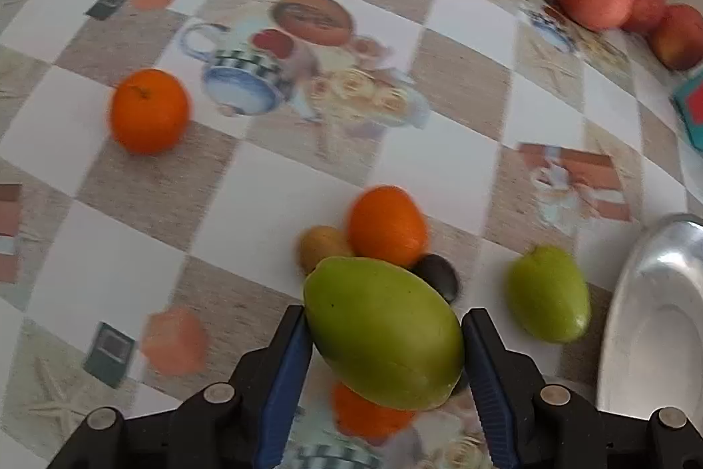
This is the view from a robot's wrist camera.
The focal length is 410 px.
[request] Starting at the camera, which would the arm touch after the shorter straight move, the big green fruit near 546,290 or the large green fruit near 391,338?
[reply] The large green fruit.
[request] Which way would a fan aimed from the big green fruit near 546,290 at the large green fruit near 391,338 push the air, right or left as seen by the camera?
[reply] Left.
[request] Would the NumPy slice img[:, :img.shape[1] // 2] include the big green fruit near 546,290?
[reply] No.
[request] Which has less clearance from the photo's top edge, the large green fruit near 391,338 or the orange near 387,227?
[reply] The orange.
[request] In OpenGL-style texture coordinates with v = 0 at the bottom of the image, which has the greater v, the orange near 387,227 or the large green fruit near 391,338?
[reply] The orange.
